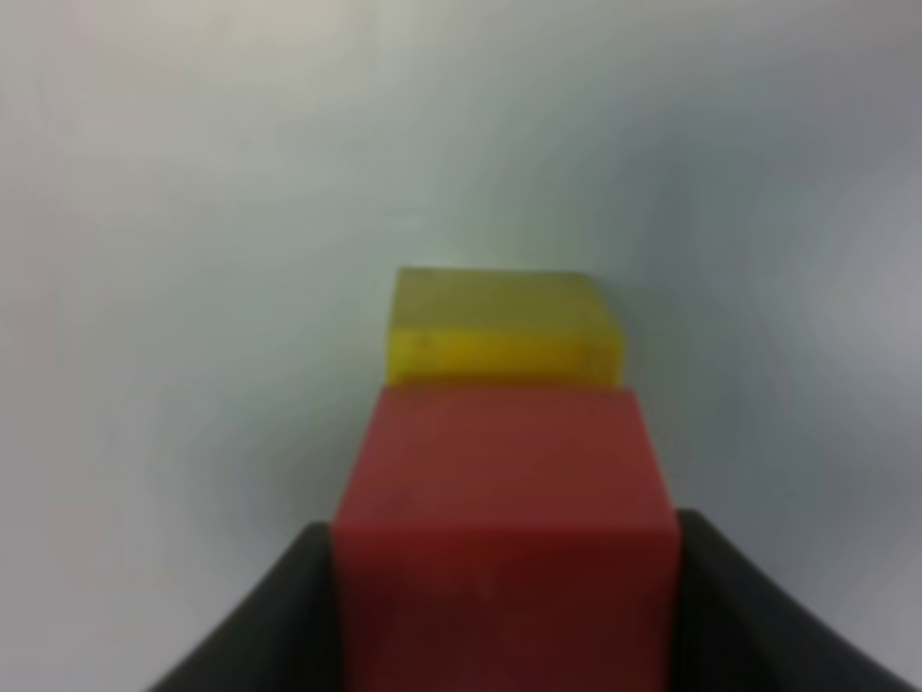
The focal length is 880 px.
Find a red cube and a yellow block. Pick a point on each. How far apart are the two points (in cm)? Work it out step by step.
Red cube: at (507, 529), depth ≈ 10.9 cm
Yellow block: at (516, 327), depth ≈ 15.6 cm
Offset in the image plane ≈ 2.6 cm
Depth offset = 15.6 − 10.9 = 4.7 cm
Total distance = √(offset in the image plane² + depth offset²) = √(2.6² + 4.7²) = 5.4 cm
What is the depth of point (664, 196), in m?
0.178
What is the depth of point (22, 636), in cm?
19.8
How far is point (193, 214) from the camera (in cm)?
17.7
